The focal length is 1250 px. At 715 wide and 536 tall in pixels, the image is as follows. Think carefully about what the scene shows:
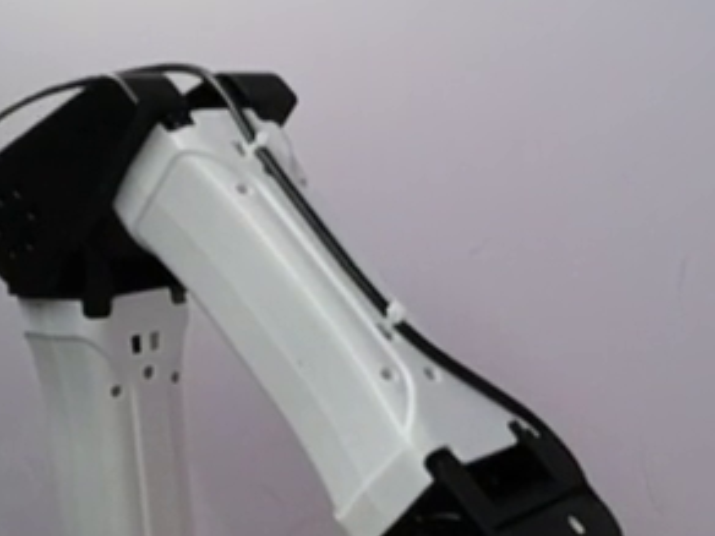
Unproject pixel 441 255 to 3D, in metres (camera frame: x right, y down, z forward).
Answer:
(0.054, -0.008, 0.805)

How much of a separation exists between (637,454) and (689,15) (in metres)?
0.29

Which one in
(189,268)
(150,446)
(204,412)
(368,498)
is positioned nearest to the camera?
(368,498)

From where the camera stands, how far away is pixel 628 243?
812mm

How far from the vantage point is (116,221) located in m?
0.50

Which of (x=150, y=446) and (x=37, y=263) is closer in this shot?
(x=37, y=263)

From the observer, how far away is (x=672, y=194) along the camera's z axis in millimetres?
812

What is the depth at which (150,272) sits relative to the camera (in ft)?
1.76

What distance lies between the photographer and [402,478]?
41.0cm

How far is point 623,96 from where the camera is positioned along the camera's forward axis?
31.71 inches

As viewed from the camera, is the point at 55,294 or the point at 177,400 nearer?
the point at 55,294

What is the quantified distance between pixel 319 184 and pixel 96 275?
303 millimetres

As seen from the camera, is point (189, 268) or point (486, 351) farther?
point (486, 351)

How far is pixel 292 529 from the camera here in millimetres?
805

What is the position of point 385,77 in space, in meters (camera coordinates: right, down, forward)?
(0.018, -0.121, 0.795)

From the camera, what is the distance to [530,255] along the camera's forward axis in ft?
2.65

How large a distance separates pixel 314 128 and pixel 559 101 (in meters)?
0.16

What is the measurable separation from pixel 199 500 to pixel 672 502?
1.041 feet

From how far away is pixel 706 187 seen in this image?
0.81 meters

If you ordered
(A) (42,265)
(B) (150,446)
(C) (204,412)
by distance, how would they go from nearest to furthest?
(A) (42,265) < (B) (150,446) < (C) (204,412)

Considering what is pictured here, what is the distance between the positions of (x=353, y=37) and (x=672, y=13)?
0.21 metres

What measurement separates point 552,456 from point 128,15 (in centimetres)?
46.3

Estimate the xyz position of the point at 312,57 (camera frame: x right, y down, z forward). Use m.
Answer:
(-0.028, -0.134, 0.791)
